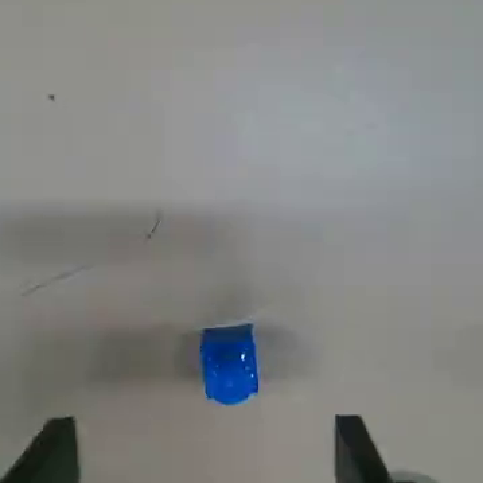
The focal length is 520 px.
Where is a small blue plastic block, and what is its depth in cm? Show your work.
Location: (229, 362)
Endpoints: (203, 368), (256, 362)
Size in the image = √((256 - 203)² + (368 - 362)²) = 53 px
Real size ≈ 2.8 cm
Distance from the camera = focal length · real size / size in the image = 520 · 2.8 / 53 = 27.5 cm
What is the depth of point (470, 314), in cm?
32.6
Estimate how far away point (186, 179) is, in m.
0.312
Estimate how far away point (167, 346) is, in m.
0.325
